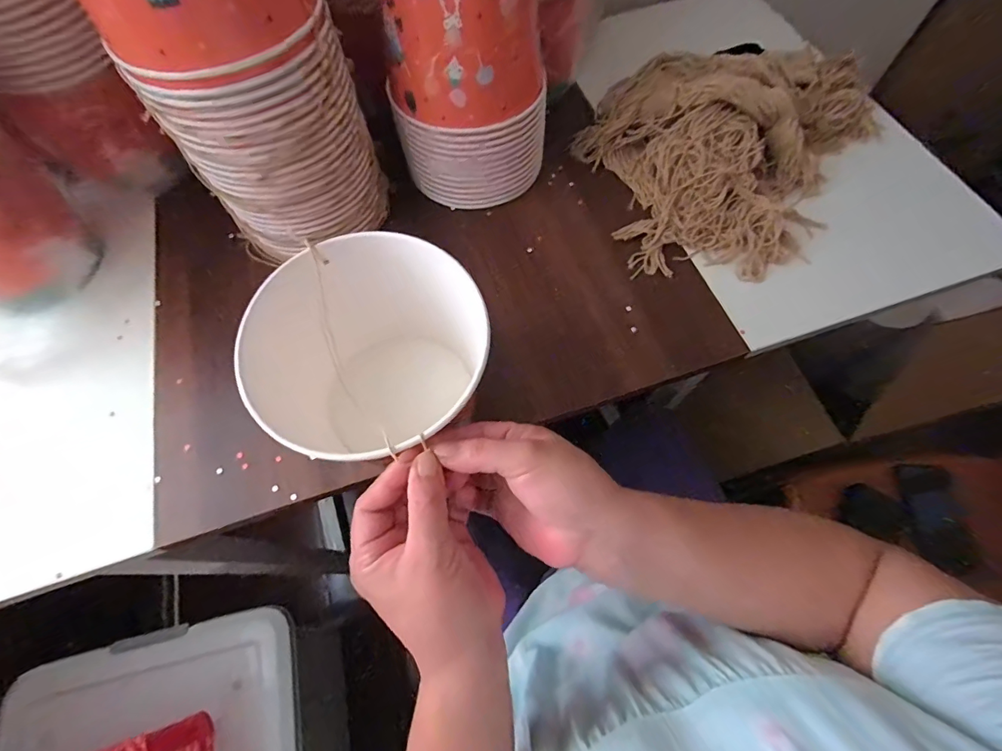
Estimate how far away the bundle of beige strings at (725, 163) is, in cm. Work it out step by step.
Edge pixels: (576, 134), (876, 134)
Actual span: about 33.3 cm
Apparent span = 876 - 576 = 300 px
Focal length: about 440 px
Depth = focal length * actual span / apparent span = 440 * 33.3 / 300 = 48.8 cm
